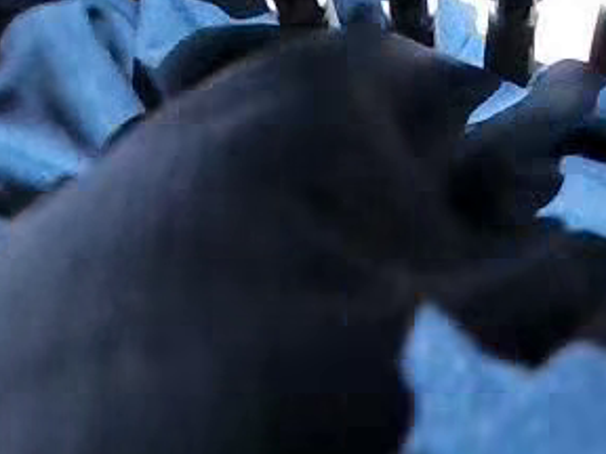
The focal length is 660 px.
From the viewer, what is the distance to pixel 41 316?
10.6cm

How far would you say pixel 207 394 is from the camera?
96 mm

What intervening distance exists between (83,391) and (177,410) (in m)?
0.014

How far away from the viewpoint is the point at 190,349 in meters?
0.100

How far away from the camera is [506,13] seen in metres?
0.148

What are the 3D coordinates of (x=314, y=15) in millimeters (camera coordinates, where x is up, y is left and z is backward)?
(45, -3, -146)

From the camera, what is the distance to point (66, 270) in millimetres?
108

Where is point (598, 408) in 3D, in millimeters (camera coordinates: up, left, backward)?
(-24, -39, -80)

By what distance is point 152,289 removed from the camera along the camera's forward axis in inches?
4.17

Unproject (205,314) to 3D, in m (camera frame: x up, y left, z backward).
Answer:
(-0.013, 0.014, -0.103)

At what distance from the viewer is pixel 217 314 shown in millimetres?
103

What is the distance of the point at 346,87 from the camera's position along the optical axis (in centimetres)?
12.0

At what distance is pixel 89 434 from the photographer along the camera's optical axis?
96 mm
